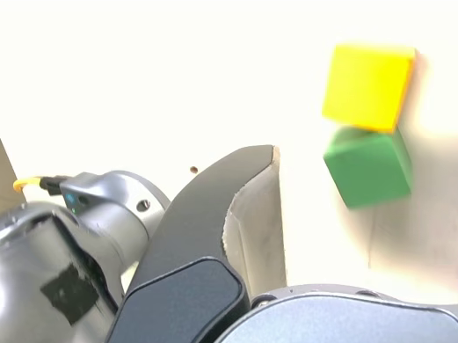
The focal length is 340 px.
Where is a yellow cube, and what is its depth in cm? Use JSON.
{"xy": [370, 76], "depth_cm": 17.9}
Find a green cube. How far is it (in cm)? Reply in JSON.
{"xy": [368, 163], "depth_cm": 19.7}
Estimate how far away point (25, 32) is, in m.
0.28
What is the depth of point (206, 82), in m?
0.25
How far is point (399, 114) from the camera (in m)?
0.22
